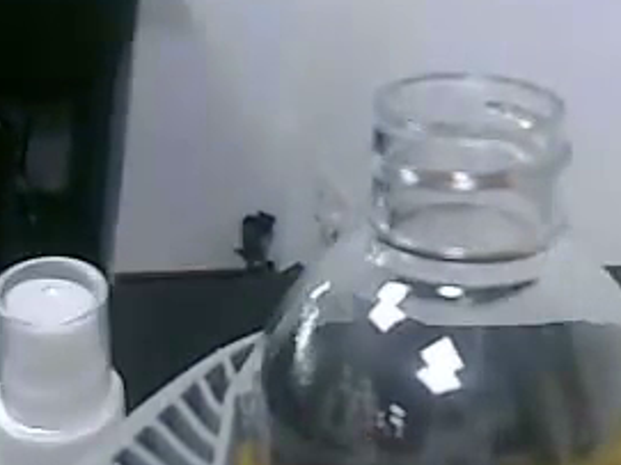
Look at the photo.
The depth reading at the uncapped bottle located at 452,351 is 4 inches.
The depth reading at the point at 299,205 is 69 inches.
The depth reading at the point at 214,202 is 73 inches.
